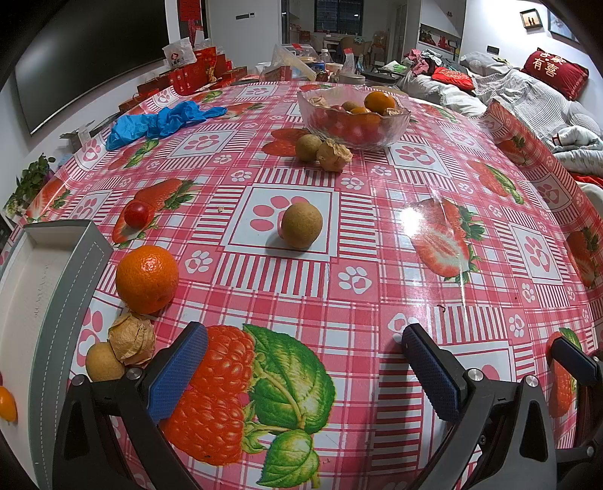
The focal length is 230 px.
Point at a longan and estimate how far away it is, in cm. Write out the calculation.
Location: (301, 225)
Edge pixels: (284, 241), (317, 208)
Size in pixels = sqrt((317 - 284)**2 + (241 - 208)**2) = 47 px
Actual size ~ 2.7 cm
Depth = focal length * actual size / size in pixels = 230 * 2.7 / 47 = 13.2 cm
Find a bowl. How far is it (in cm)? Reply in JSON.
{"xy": [352, 130], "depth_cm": 20.2}
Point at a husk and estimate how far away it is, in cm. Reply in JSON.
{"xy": [132, 339], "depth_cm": 8.7}
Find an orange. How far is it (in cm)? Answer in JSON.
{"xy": [147, 280], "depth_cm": 9.7}
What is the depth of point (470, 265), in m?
0.138
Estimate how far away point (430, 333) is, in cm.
11.1
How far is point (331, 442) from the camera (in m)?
0.081
